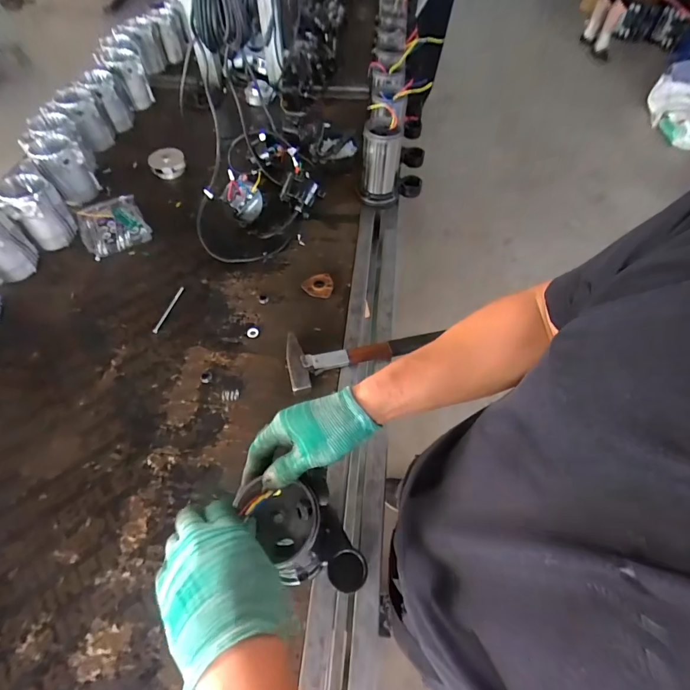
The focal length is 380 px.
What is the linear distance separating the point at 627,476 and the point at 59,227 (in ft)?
3.619

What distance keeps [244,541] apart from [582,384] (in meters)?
0.288

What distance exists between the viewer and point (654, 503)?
0.590 feet

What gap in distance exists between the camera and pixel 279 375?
73.2 centimetres

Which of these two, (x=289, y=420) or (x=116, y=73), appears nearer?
(x=289, y=420)

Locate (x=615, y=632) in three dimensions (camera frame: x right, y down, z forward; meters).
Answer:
(0.129, 0.136, 0.179)

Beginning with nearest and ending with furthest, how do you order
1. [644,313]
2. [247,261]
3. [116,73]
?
[644,313] → [247,261] → [116,73]

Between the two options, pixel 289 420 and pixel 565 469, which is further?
pixel 289 420

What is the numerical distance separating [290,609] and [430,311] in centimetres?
182.9

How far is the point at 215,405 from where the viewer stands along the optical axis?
2.276 ft

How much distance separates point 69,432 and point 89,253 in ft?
1.459

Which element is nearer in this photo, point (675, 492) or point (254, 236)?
point (675, 492)

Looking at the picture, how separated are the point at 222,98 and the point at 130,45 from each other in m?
0.323

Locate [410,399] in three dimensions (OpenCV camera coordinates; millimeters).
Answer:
(69, 57, 396)

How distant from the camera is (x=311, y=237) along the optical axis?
0.938 m

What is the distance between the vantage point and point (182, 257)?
0.899 m

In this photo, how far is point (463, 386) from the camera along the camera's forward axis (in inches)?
15.86

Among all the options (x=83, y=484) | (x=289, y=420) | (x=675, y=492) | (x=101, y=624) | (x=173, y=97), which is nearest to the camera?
(x=675, y=492)

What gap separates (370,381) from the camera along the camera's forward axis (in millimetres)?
388

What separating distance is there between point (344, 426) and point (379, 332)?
443 millimetres

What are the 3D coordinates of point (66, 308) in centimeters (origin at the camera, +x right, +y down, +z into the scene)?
(-60.0, -7.8, 81.2)

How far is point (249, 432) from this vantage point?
26.42 inches

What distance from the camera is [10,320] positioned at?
784 millimetres
